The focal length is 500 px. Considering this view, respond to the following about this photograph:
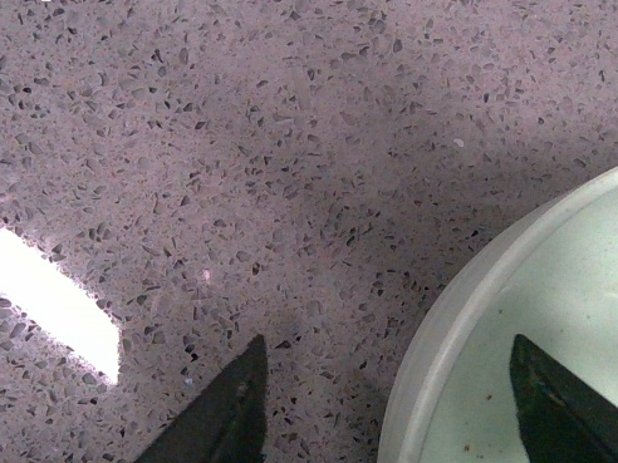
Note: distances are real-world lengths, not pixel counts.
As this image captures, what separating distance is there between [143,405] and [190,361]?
0.014 metres

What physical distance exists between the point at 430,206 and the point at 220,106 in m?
0.060

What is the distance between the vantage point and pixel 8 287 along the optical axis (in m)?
0.115

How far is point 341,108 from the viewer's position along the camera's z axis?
0.427 ft

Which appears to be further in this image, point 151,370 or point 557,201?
point 151,370

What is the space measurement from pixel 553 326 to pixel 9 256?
131 millimetres

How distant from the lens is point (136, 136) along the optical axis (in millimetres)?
122

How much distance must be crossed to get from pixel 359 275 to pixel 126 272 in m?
0.056

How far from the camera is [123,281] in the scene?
0.390 ft

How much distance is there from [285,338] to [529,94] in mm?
95

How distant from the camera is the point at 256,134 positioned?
126 mm

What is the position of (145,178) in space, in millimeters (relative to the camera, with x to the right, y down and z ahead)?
(-39, -13, 121)

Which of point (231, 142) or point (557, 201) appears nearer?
point (557, 201)

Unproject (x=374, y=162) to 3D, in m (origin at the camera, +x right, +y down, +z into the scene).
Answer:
(0.017, -0.018, 0.130)

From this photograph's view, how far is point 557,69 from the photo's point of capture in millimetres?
140

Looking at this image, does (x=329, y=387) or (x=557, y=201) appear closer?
(x=557, y=201)

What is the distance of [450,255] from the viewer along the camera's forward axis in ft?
0.427

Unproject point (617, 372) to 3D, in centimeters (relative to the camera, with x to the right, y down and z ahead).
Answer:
(8.3, 3.8, 12.8)

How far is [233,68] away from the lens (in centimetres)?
12.7

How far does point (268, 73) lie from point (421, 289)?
6.8cm

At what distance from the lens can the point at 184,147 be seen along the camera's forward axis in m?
0.123
